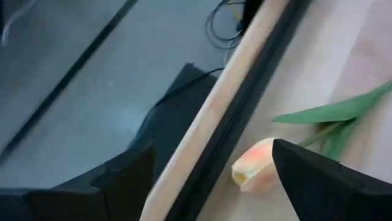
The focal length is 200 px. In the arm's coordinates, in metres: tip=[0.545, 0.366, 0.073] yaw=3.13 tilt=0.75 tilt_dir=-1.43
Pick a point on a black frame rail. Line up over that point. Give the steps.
Black frame rail: pixel (245, 92)
Going straight down, the gripper lands at: (219, 161)
Offset right in the image ≈ 0.024 m
Offset up in the image ≈ 0.055 m
Image right, in the arm's axes = (cos(yaw), sin(yaw)) = (cos(3.13), sin(3.13)) = (-1.000, 0.012)
Image up, in the arm's axes = (-sin(yaw), cos(yaw)) = (-0.012, -1.000)
Move = offset right × image right + offset up × image up = 0.024 × (-1.000, 0.012) + 0.055 × (-0.012, -1.000) = (-0.025, -0.055) m
Target = tip + move = (0.545, 0.366) + (-0.025, -0.055) = (0.520, 0.311) m
Length of the move = √((-0.025)² + (-0.055)²) = 0.060 m
Lined up to begin with (within 0.02 m)? 0.060 ≥ 0.02, so no
